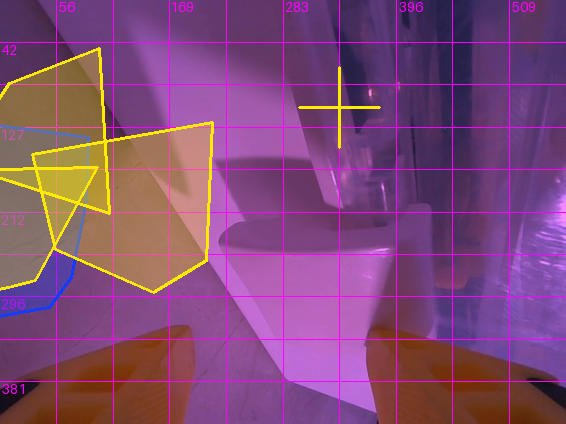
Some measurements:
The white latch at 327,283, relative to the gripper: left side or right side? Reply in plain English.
With respect to the fingers, the white latch at 327,283 is located on the right.
